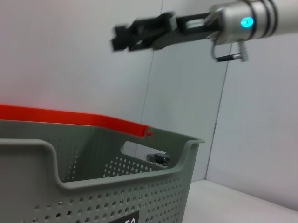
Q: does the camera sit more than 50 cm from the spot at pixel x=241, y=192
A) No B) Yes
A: B)
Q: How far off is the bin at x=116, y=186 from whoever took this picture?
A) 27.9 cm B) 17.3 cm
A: A)
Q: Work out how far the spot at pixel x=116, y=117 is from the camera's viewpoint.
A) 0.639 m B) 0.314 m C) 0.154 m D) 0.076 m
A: A)
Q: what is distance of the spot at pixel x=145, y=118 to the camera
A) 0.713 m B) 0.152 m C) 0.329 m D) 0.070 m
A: A)
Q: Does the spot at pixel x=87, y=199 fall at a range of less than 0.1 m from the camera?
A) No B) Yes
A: A)
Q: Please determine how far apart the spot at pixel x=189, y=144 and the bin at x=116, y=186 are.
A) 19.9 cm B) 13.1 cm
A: B)
